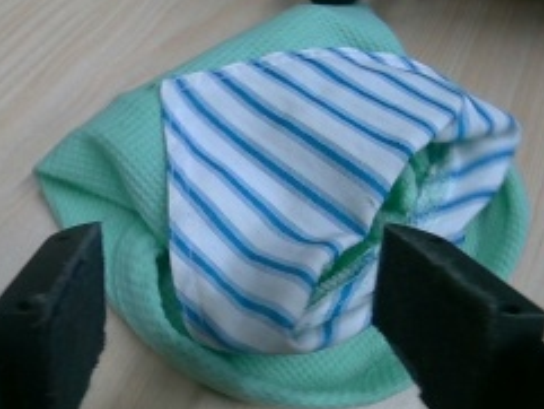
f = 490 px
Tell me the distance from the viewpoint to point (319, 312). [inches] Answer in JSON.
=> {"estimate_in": 5.8}
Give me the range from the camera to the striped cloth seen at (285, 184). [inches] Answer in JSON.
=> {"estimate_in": 6.0}
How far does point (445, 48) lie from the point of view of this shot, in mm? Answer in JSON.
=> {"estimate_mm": 262}
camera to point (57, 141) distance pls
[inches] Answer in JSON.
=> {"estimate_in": 6.9}
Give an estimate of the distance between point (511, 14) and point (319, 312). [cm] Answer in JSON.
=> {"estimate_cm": 22.4}
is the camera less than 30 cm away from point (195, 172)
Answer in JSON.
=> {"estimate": true}
